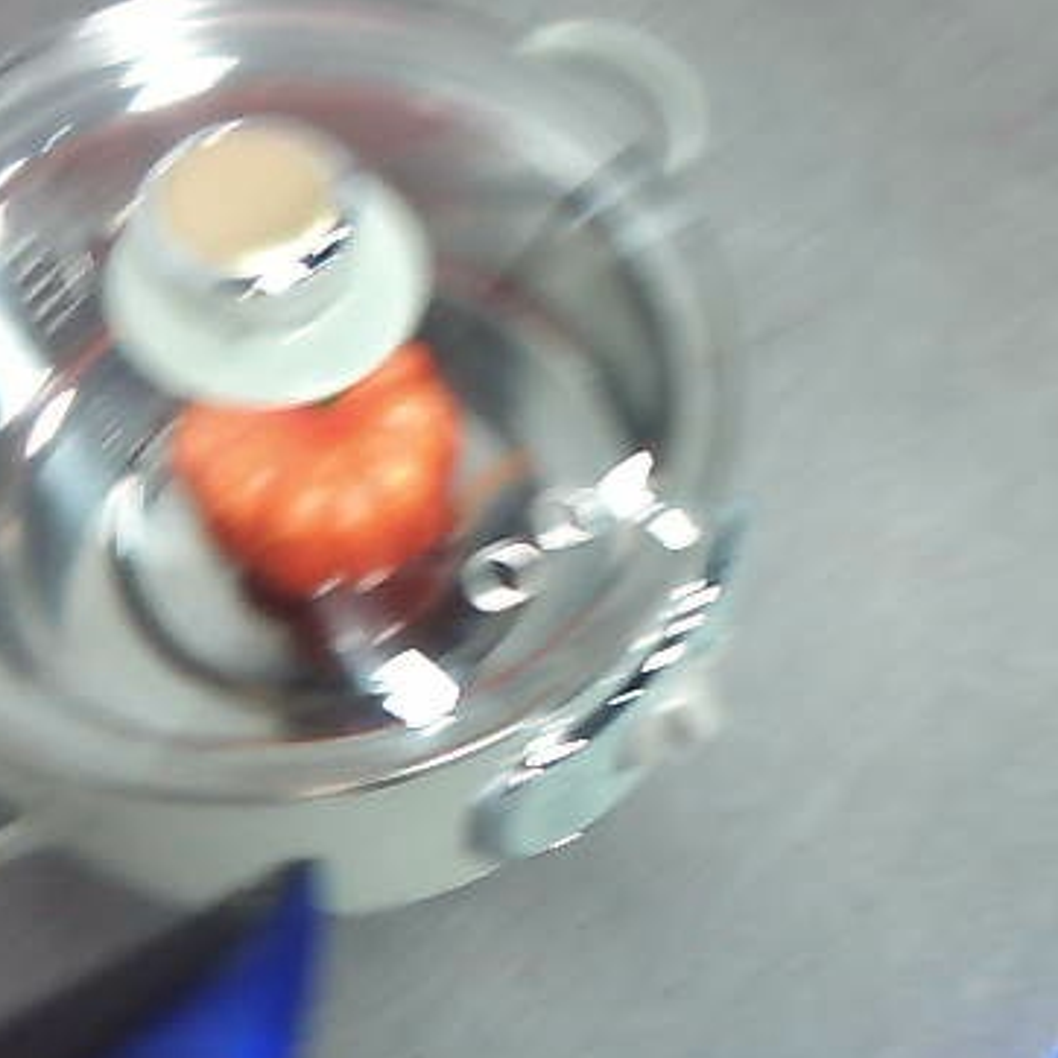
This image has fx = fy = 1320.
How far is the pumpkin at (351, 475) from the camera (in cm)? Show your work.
True size ≈ 8.0 cm
Edge pixels: (201, 517), (463, 444)
Apparent size = sqrt((463 - 201)^2 + (517 - 444)^2) = 272 px
Distance = focal length * true size / apparent size = 1320 * 8.0 / 272 = 38.8 cm
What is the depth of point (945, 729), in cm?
47.8
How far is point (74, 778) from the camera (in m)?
0.305
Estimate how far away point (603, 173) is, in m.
0.395
